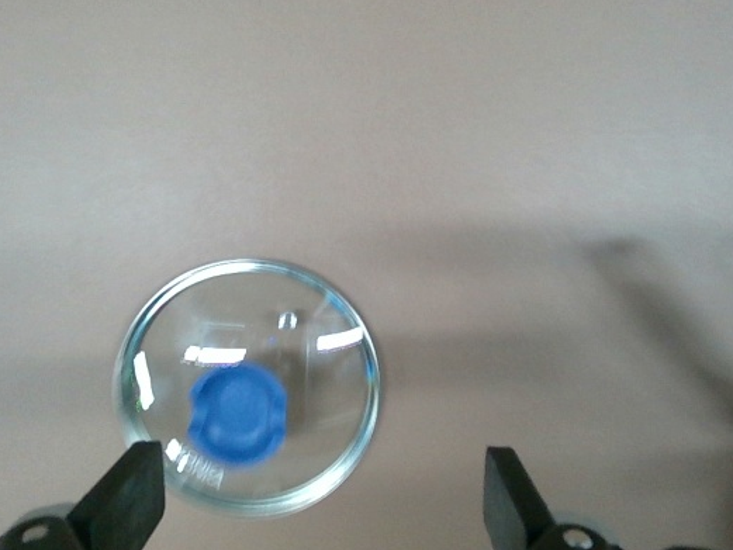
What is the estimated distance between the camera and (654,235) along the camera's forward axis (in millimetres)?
374

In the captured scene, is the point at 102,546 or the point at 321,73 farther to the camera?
the point at 321,73

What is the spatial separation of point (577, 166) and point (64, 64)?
338 millimetres

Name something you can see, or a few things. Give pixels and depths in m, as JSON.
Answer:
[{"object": "lid", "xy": [248, 384], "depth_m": 0.310}]

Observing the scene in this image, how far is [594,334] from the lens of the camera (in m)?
0.377

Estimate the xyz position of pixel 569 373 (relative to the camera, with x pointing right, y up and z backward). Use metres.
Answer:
(0.140, -0.068, -0.379)

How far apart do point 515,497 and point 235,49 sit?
315 millimetres

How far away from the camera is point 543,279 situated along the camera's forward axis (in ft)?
1.219

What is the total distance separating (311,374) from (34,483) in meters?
0.198

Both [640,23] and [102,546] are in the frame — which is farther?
[640,23]

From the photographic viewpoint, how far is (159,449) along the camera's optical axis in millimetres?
149

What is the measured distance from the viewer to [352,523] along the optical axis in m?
0.377

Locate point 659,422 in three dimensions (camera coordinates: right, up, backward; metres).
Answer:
(0.207, -0.104, -0.387)

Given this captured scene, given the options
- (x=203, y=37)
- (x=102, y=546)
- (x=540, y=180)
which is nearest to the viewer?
(x=102, y=546)

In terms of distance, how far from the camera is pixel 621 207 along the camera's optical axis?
0.371 meters

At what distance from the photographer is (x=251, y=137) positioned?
1.144 feet

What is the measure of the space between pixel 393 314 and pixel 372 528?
15.0 centimetres

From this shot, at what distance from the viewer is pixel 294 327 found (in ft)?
1.185
